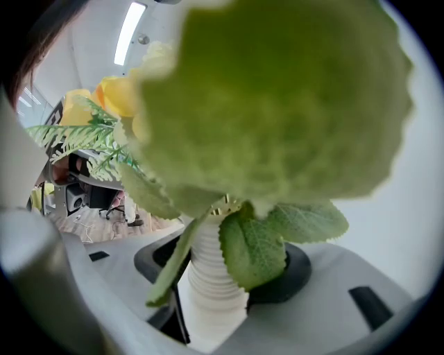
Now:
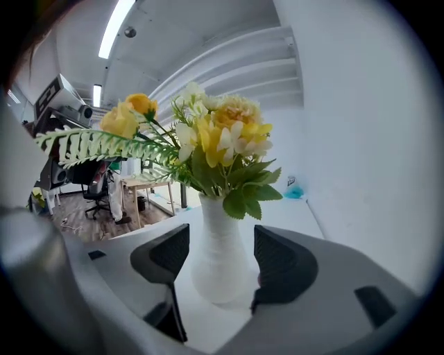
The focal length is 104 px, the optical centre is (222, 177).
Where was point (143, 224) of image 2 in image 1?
[155, 228]
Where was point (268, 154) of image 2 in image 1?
hidden
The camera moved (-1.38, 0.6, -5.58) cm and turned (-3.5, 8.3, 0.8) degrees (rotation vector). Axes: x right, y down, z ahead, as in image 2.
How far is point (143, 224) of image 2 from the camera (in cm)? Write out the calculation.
In image 1: (155, 228)
Lens distortion: too large to triangulate
Depth ≈ 135.8 cm
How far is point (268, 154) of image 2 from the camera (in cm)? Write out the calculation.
In image 1: hidden, so can't triangulate
Depth ≈ 91.3 cm
